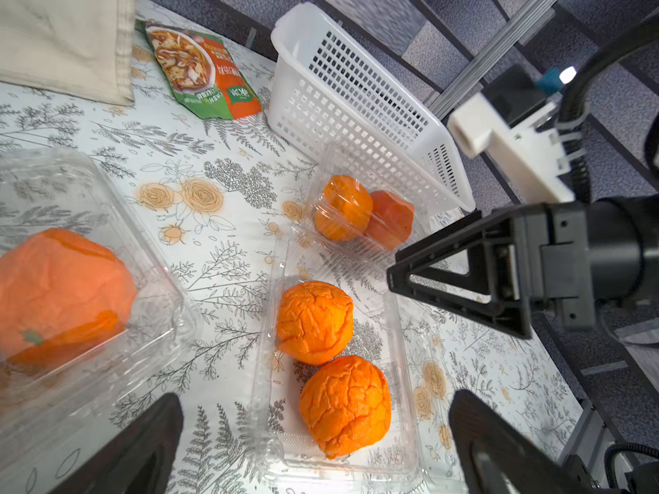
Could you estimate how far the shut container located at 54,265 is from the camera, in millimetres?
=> 128 millimetres
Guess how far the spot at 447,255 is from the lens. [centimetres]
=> 18.2 centimetres
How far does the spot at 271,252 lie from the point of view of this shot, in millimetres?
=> 285 millimetres
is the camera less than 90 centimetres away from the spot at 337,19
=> yes
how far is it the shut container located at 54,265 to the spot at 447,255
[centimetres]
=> 21.6 centimetres
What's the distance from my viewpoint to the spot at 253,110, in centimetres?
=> 38.8 centimetres
